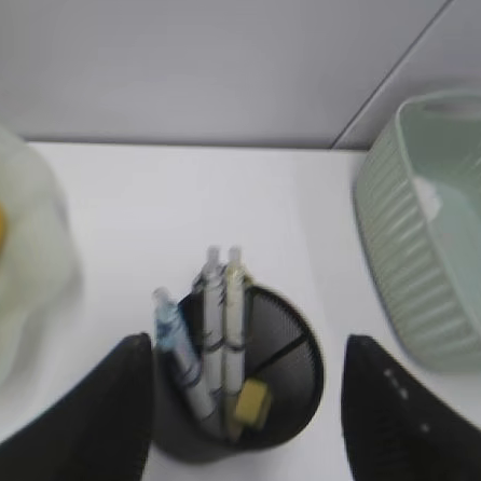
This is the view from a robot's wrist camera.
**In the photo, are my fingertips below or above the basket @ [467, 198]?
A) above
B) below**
B) below

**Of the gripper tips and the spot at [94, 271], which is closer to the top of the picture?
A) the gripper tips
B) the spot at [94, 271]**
B) the spot at [94, 271]

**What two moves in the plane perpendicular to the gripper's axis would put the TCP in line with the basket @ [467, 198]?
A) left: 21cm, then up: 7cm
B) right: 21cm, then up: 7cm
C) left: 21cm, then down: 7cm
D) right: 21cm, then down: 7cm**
D) right: 21cm, then down: 7cm

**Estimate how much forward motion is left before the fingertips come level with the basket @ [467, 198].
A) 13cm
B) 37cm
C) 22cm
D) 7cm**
B) 37cm

